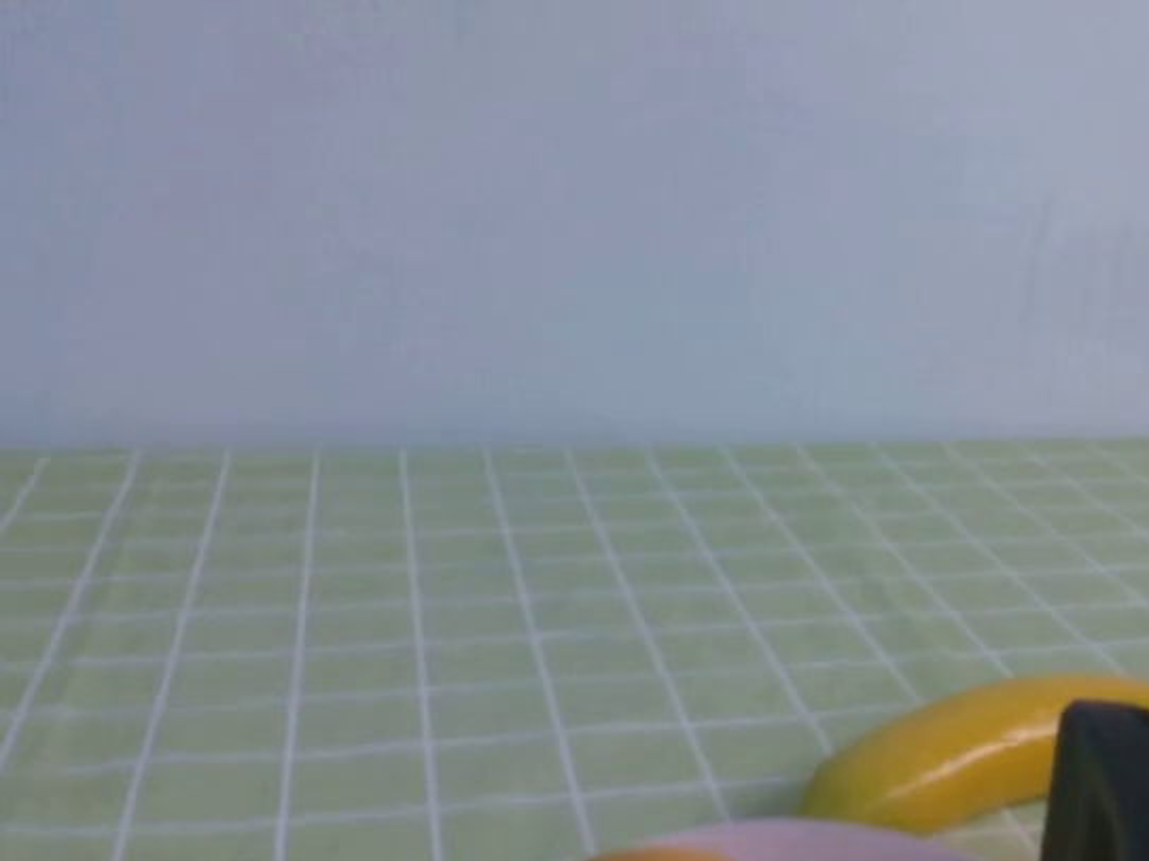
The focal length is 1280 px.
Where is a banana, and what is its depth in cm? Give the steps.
Location: (971, 753)
Edges: (974, 688), (1011, 803)
Span in pixels = sqrt((1011 - 974)^2 + (803 - 688)^2) = 121 px
Real span ≈ 4.1 cm
Depth = focal length * real span / span in pixels = 1280 * 4.1 / 121 = 43.4 cm
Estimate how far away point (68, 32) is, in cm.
63.8
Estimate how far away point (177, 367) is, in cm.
72.0
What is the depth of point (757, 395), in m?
0.81
